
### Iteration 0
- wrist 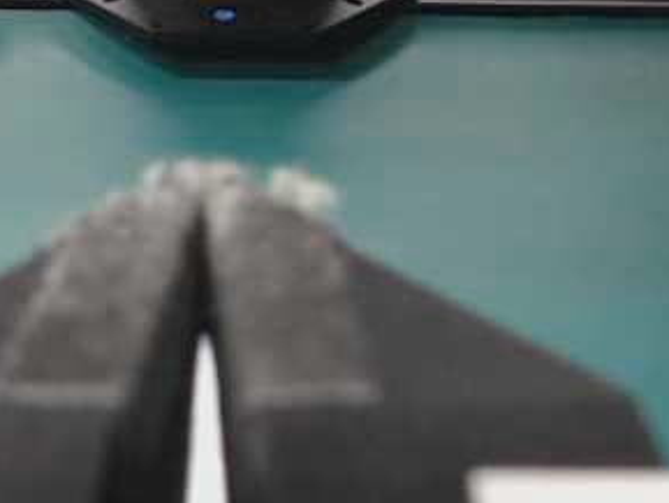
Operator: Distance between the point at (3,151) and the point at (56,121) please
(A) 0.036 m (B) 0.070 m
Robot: A

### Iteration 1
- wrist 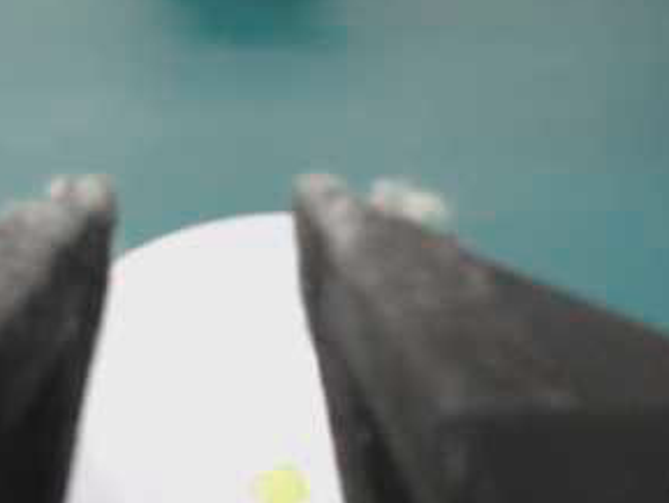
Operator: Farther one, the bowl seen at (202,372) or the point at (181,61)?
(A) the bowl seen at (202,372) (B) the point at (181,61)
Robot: B

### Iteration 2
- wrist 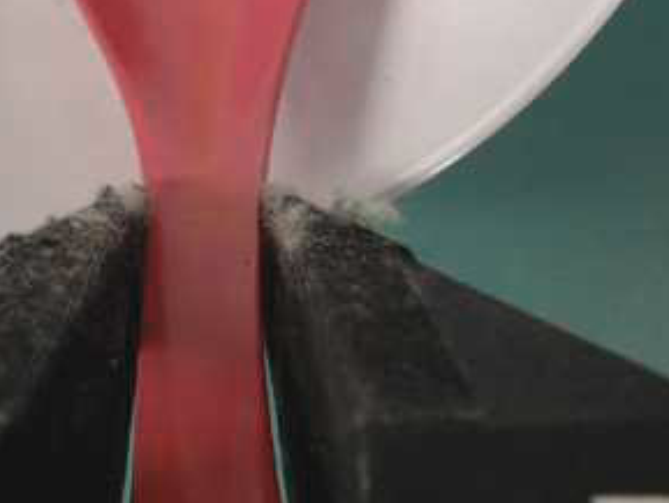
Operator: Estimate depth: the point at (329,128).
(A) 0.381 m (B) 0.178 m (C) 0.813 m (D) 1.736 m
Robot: B
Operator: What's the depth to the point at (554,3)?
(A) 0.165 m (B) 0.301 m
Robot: A
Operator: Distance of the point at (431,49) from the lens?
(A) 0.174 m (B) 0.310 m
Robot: A
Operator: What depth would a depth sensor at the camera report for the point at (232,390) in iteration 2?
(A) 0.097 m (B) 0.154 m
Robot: B
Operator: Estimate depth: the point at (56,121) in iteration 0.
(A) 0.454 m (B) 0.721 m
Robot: B
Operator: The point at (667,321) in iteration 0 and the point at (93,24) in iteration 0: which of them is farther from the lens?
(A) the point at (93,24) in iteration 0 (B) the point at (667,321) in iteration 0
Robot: A
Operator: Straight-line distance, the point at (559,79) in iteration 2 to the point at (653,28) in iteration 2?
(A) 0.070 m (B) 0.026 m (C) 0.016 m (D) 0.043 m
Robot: C
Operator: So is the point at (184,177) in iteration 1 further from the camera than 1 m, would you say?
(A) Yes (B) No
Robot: B
